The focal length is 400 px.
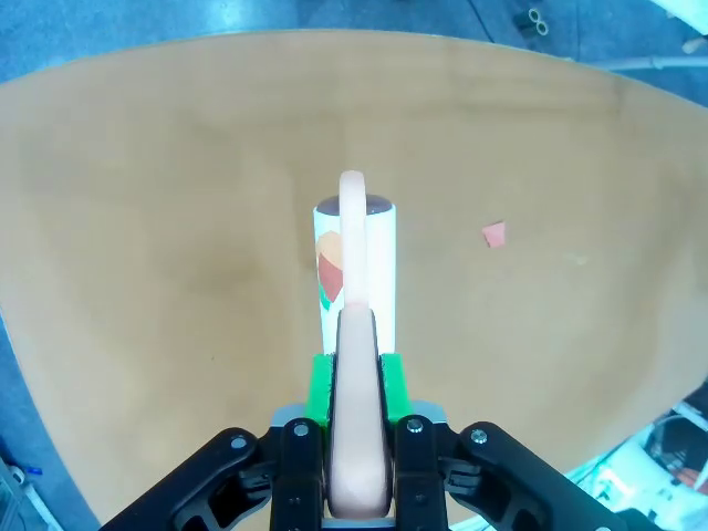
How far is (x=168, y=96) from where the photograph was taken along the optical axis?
25.3 cm

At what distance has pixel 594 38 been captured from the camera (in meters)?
1.22

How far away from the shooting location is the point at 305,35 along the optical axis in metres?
0.27

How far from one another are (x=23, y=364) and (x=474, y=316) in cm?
43.4

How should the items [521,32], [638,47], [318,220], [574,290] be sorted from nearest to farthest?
1. [318,220]
2. [574,290]
3. [521,32]
4. [638,47]

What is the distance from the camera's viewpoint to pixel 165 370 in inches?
12.15

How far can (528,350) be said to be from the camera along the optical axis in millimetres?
420

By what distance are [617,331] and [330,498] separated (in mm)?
531

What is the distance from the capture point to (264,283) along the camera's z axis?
31.4 centimetres

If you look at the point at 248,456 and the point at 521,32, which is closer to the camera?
the point at 248,456

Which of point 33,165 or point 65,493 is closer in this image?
point 33,165

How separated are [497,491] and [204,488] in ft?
0.25

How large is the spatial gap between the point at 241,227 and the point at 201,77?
11.8cm

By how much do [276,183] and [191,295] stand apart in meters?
0.11

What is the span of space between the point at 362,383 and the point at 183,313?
0.22 m

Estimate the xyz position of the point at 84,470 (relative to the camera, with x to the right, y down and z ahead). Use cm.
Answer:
(-27.6, 20.4, 30.9)

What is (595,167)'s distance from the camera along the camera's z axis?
0.38 meters

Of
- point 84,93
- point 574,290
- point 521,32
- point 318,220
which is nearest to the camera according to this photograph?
point 318,220

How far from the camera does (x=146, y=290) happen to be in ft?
0.94

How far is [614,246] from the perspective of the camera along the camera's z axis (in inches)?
16.66

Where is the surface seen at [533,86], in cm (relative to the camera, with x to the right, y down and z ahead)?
(17.5, -18.0, 33.3)

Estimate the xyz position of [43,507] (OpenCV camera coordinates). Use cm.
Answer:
(-128.6, 97.6, 108.3)

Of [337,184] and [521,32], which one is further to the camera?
[521,32]
